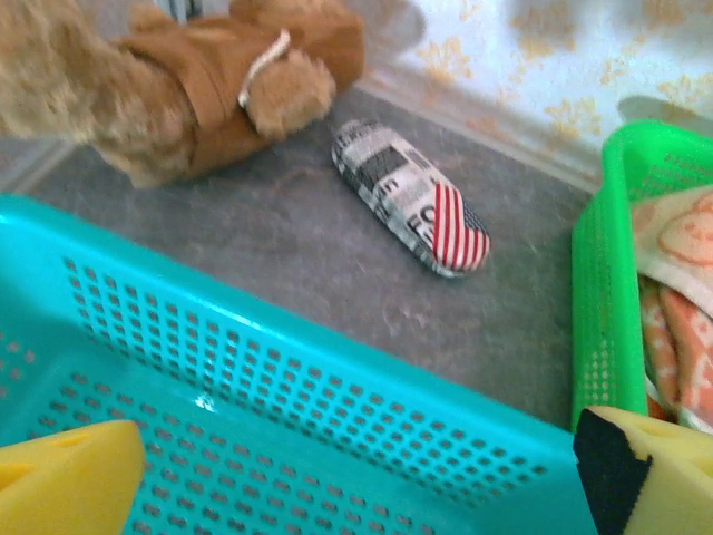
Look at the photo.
Carrying the brown teddy bear at pixel (189, 78) to the green basket at pixel (602, 300) means a horizontal move to the right in the frame.
from the camera's view, the teal basket at pixel (279, 369) is, relative to the green basket at pixel (602, 300), on the left.
The teal basket at pixel (279, 369) sits, compared with the small striped shoe at pixel (407, 195), to the left in the photo.
With respect to the small striped shoe at pixel (407, 195), the towels at pixel (682, 300) is positioned to the right in the frame.
For the teal basket at pixel (279, 369) versus the brown teddy bear at pixel (189, 78) in the camera frame, the vertical direction is down.
Judged by distance to the camera, the small striped shoe at pixel (407, 195) versus the teal basket at pixel (279, 369) is farther.
Vertical direction in the photo, the small striped shoe at pixel (407, 195) to the green basket at pixel (602, 300): down.
